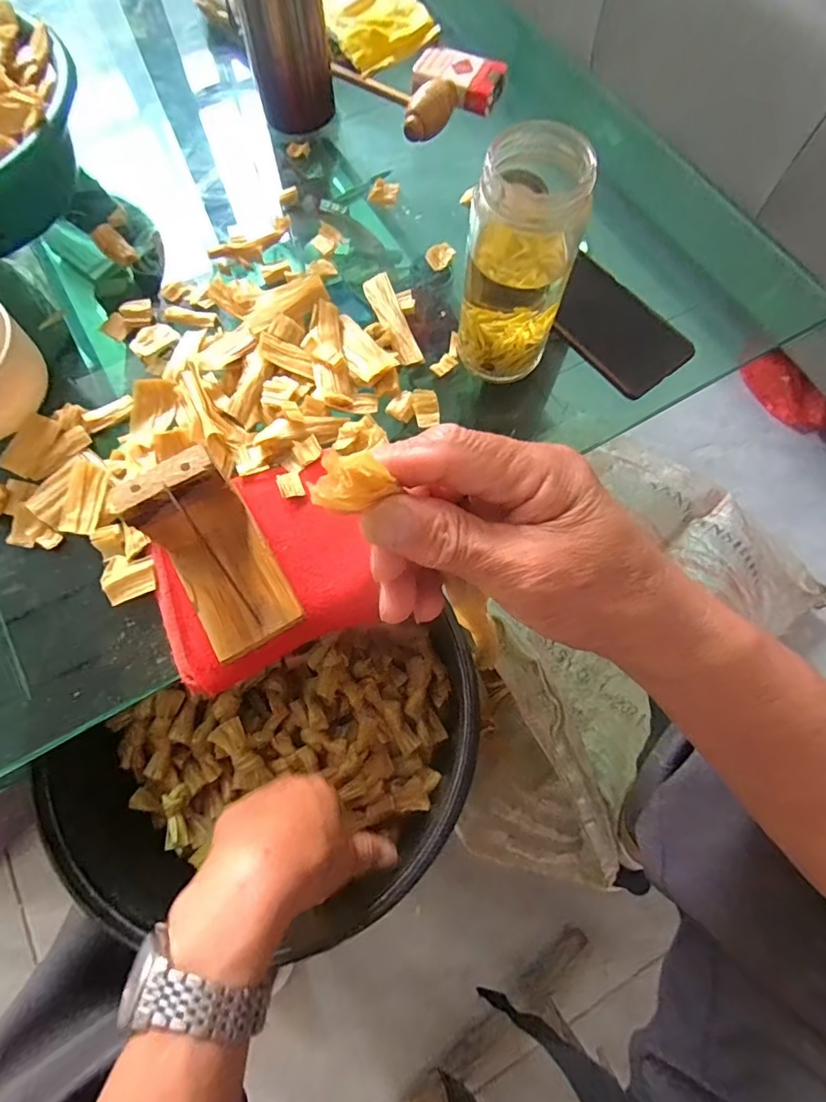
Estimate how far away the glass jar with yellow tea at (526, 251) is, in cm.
34.3
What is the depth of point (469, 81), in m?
0.496
